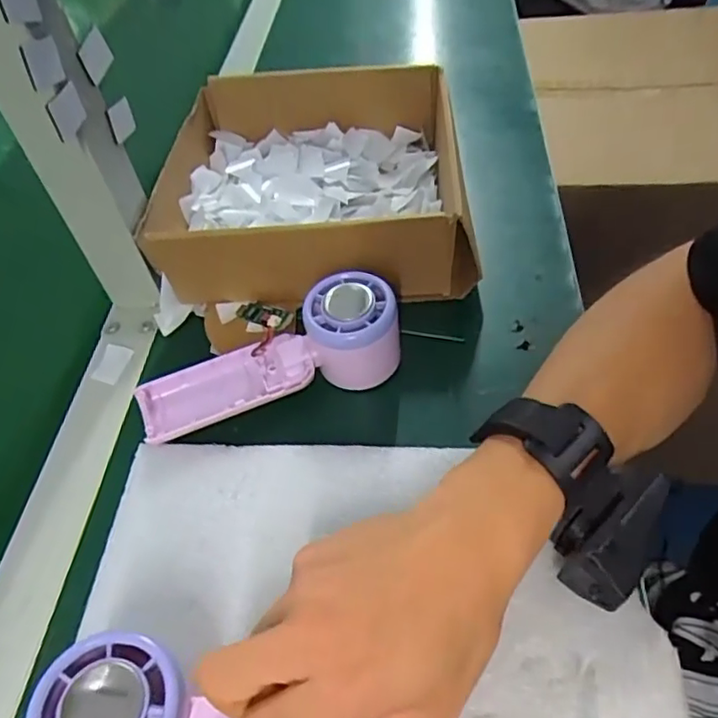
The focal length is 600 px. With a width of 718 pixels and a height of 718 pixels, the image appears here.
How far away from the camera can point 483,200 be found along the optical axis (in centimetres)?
47.4

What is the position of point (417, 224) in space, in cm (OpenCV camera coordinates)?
(3.6, -8.4, 37.0)

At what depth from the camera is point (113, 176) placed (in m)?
0.37

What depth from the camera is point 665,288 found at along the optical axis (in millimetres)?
321

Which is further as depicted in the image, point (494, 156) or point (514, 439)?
point (494, 156)

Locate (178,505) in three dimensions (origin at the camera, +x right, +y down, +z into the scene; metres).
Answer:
(-0.101, 0.082, 0.335)

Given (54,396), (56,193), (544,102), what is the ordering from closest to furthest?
(56,193), (544,102), (54,396)

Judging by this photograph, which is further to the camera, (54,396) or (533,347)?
(54,396)

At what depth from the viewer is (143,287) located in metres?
0.43

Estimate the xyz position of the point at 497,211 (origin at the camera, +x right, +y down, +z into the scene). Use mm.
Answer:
(109, -117, 472)

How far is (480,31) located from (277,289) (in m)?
0.47

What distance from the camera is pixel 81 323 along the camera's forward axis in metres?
0.79

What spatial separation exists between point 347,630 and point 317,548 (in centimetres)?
4.0

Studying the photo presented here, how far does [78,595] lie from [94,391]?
0.14 metres

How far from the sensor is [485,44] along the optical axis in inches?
26.41

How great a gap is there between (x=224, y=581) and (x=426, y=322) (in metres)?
0.21

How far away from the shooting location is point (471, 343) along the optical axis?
0.40 metres

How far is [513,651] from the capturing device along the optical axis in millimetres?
276

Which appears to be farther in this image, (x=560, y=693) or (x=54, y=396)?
(x=54, y=396)

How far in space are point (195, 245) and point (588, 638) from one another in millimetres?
313

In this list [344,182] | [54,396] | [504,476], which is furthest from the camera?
[54,396]

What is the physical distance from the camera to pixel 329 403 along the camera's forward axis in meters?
0.38

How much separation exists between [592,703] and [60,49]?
1.350 ft
